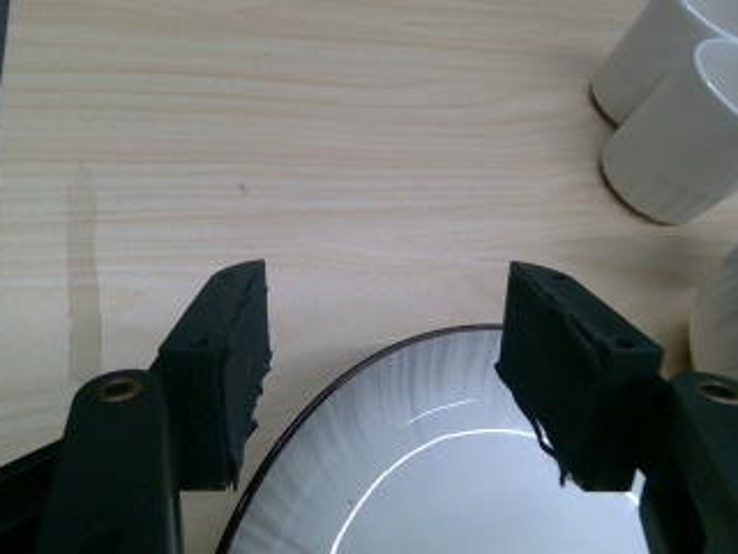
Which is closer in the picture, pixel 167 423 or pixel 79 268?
pixel 167 423

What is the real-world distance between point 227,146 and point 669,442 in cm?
19.4

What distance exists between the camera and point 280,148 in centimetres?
22.1

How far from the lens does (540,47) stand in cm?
32.6

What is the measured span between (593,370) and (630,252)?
203mm

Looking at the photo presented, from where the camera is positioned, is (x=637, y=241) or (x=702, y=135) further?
(x=637, y=241)

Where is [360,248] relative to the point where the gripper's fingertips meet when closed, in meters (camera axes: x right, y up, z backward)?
(-0.008, 0.019, -0.093)

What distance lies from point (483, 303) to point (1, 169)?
7.64 inches

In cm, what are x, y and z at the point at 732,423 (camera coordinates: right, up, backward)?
(4.5, -1.8, -6.3)

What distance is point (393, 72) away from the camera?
0.271 metres

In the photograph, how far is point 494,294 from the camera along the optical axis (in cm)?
21.6

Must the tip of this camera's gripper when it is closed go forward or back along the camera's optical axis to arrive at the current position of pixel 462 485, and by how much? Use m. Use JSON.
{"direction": "forward", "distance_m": 0.049}

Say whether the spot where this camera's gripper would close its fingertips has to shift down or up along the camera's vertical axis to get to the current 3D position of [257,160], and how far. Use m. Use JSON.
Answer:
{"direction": "up", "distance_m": 0.058}

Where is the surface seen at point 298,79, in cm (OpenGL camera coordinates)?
(-3.5, 9.8, -24.7)

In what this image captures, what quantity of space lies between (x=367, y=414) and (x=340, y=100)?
165 millimetres

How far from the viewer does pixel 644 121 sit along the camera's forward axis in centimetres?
24.6

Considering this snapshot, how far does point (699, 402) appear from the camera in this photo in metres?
0.067

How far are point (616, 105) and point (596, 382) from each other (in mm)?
267

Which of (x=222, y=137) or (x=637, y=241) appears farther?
(x=637, y=241)

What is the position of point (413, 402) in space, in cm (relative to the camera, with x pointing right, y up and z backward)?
(1.4, -3.8, -15.3)

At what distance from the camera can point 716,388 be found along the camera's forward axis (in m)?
0.070

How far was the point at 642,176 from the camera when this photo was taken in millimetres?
251

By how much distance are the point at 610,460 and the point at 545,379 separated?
1.6 cm

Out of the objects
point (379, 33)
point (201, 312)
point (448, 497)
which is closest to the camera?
point (201, 312)

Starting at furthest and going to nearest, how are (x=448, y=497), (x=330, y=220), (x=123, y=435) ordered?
1. (x=330, y=220)
2. (x=448, y=497)
3. (x=123, y=435)

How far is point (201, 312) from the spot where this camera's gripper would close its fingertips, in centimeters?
4.5

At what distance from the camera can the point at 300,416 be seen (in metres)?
0.125
